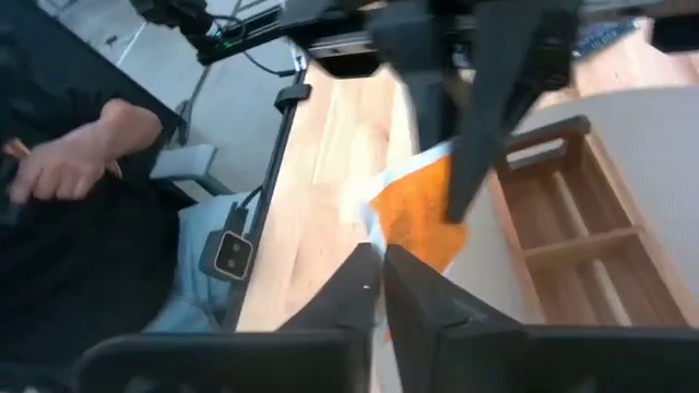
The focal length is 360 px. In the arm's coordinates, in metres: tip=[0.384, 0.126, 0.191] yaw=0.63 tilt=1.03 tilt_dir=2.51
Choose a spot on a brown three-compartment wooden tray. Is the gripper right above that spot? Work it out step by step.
Brown three-compartment wooden tray: pixel (597, 276)
Spot straight below the gripper: (485, 361)
Gap right in the image ≈ 0.085 m
Gap up in the image ≈ 0.046 m
Image right, in the arm's axes = (cos(yaw), sin(yaw)) = (cos(0.63), sin(0.63)) = (0.808, 0.589)
Image up, in the arm's axes = (-sin(yaw), cos(yaw)) = (-0.589, 0.808)
Move = gap right * image right + gap up * image up = 0.085 * (0.808, 0.589) + 0.046 * (-0.589, 0.808) = (0.042, 0.087) m
Goal = tip + move = (0.384, 0.126) + (0.042, 0.087) = (0.426, 0.213) m
Length of the move = sqrt(0.042^2 + 0.087^2) = 0.097 m
Lined up (within 0.02 m)? 0.097 >= 0.02, so no
